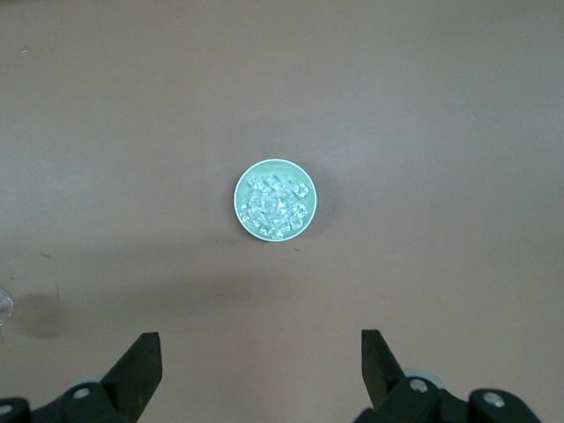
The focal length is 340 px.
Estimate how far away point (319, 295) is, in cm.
62.1
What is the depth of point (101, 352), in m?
0.62
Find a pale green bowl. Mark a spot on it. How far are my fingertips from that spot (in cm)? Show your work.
Where the fingertips would meet: pixel (261, 337), depth ≈ 16.4 cm
Pale green bowl: pixel (288, 171), depth ≈ 57.4 cm
Forward = object depth - fingertip depth = 57.4 - 16.4 = 41.0 cm
Right of the fingertips ≈ 1.9 cm
Down from the fingertips ≈ -12.9 cm
Distance = √(forward² + right² + down²) = √(41.0² + 1.9² + (-12.9)²) = 43.0 cm
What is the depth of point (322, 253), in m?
0.62
